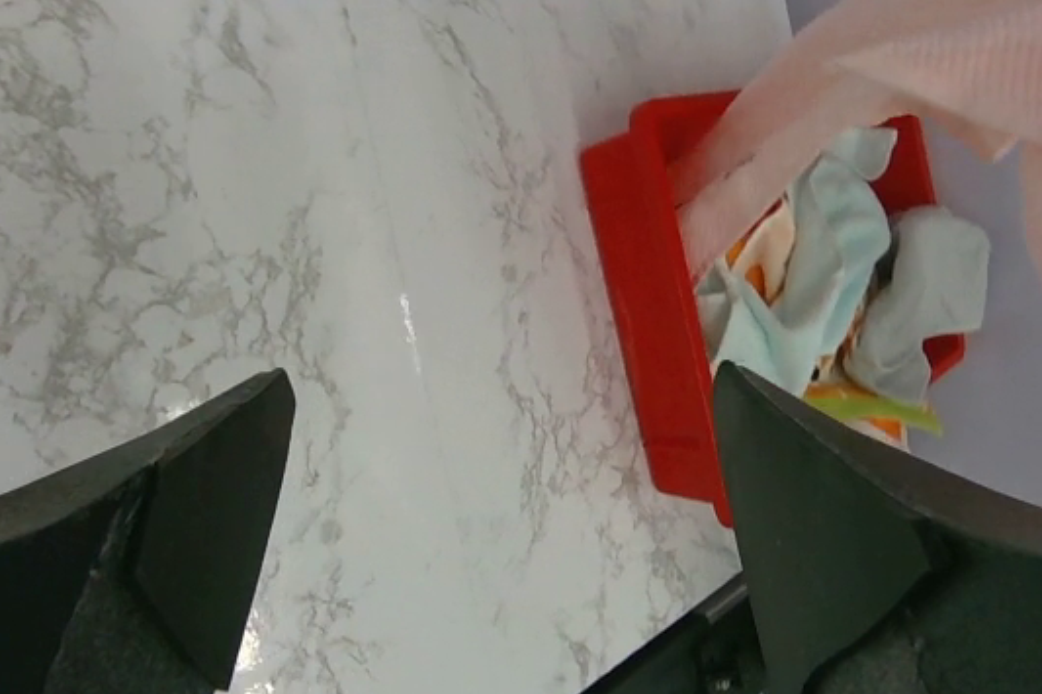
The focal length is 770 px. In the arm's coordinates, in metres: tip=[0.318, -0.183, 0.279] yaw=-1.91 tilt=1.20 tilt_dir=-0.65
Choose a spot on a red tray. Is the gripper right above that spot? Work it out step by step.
Red tray: pixel (626, 167)
Spot straight below the gripper: (149, 428)
Offset right in the image ~ 0.269 m
Offset up in the image ~ 0.175 m
Image right, in the arm's axes = (cos(yaw), sin(yaw)) = (cos(-1.91), sin(-1.91)) = (-0.333, -0.943)
Image up, in the arm's axes = (-sin(yaw), cos(yaw)) = (0.943, -0.333)
Move = offset right * image right + offset up * image up = 0.269 * (-0.333, -0.943) + 0.175 * (0.943, -0.333) = (0.075, -0.312) m
New position = tip + move = (0.318, -0.183) + (0.075, -0.312) = (0.393, -0.495) m
Length of the move = sqrt(0.075**2 + (-0.312)**2) = 0.321 m
Lined up (within 0.02 m)? 0.321 >= 0.02, so no
